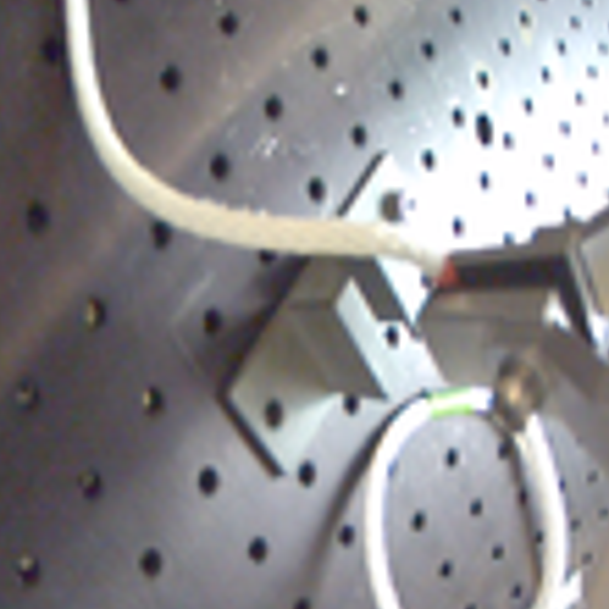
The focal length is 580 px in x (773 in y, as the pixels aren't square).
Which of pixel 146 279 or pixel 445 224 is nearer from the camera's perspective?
pixel 146 279

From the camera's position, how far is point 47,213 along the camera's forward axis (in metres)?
0.14

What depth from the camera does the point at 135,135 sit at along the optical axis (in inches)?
6.06

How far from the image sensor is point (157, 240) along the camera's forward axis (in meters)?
0.16

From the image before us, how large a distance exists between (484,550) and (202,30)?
19.1 cm

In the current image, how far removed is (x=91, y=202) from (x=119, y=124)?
1.8 centimetres

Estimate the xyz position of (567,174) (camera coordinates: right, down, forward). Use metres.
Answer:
(0.134, -0.050, 0.274)

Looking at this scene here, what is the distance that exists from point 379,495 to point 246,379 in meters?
0.06

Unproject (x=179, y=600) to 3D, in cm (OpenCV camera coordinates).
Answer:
(-3.7, 6.5, 15.9)

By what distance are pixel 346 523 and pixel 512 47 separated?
17.7cm

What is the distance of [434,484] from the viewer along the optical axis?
0.22 metres

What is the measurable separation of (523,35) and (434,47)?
67mm

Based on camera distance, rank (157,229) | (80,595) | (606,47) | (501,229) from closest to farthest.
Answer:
1. (80,595)
2. (157,229)
3. (501,229)
4. (606,47)

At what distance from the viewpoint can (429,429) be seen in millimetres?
215

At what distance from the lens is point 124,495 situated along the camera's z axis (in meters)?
0.15

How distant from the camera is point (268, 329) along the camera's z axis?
0.569 ft

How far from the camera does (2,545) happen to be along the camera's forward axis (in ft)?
0.43

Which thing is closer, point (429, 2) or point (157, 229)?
point (157, 229)

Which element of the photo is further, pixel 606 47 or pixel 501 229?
pixel 606 47

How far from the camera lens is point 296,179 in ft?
0.60

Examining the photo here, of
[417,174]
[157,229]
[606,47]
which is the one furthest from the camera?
[606,47]

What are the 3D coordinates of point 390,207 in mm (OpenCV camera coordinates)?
(30, -25, 199)

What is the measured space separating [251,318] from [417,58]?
10.3 centimetres
